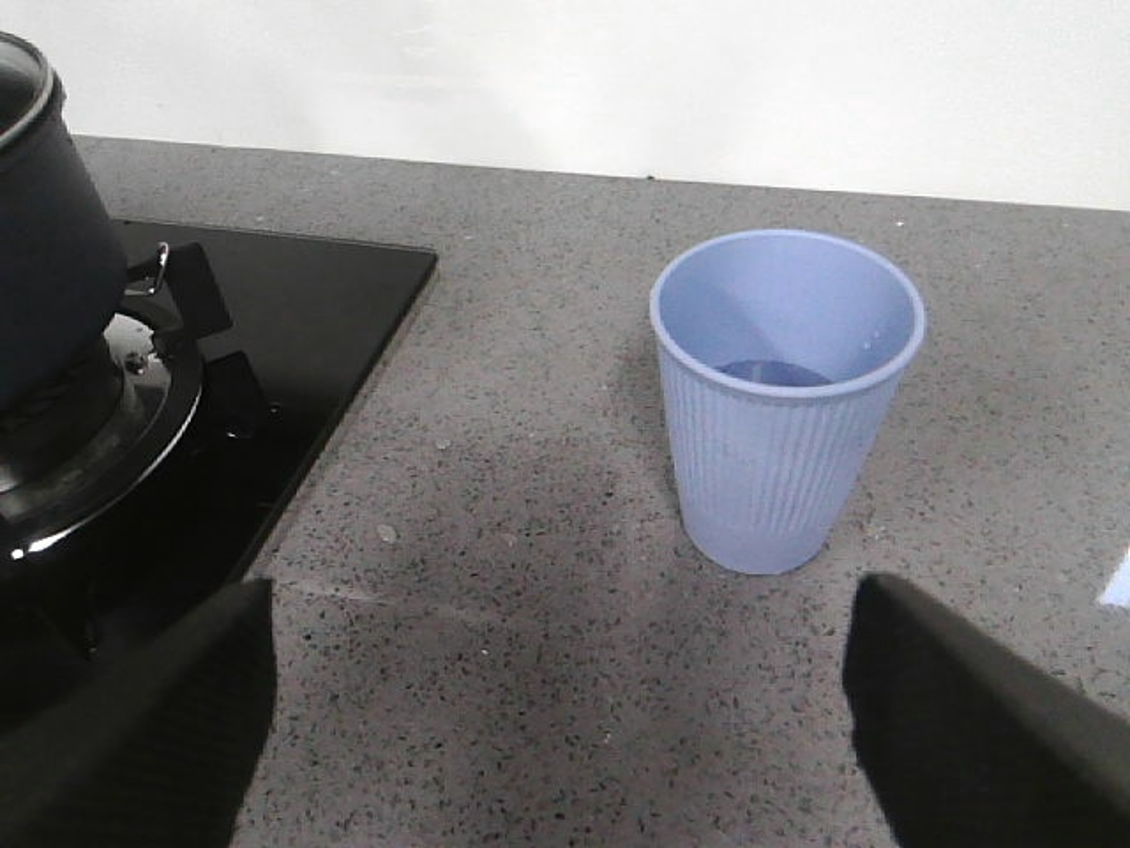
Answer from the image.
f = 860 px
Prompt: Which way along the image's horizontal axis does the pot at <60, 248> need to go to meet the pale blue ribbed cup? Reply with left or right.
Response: right

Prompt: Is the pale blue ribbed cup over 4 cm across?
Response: yep

